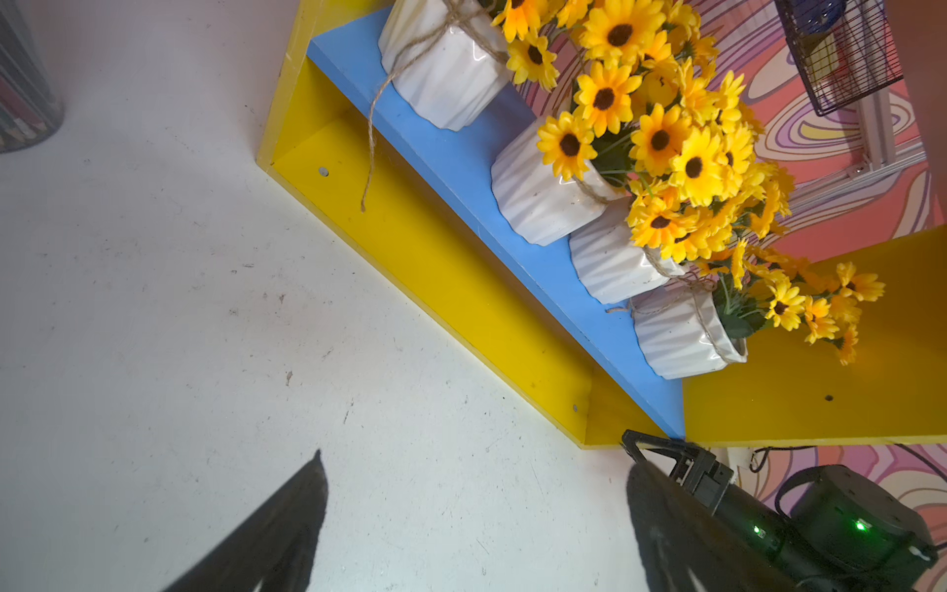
[request] In relation to the white ribbed sunflower pot at (x=685, y=344), is the blue board at (x=452, y=157) right or left in the image?
a) left
b) right
[reply] a
[request] Judging by the photo, is the dangling twine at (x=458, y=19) more to the left or more to the right than the white ribbed sunflower pot at (x=685, y=344)?
a) left
b) right
[reply] a
[request] To be at the white ribbed sunflower pot at (x=685, y=344), must the dangling twine go farther from the camera or closer to it?
a) closer
b) farther
[reply] b
[request] Using the blue board at (x=452, y=157) as the origin, is the white ribbed sunflower pot at (x=685, y=344) up or down along the image's vertical axis?
a) down
b) up
[reply] a
